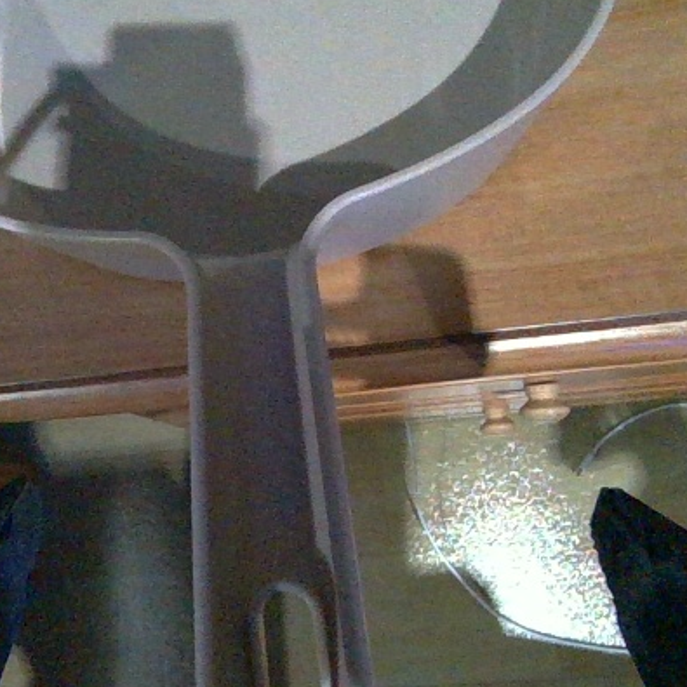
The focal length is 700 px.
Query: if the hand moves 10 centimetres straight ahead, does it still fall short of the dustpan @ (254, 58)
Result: Yes.
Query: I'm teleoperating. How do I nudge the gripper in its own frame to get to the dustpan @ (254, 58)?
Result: Left: 0.8 centimetres / up: 4.0 centimetres / forward: 18.9 centimetres.
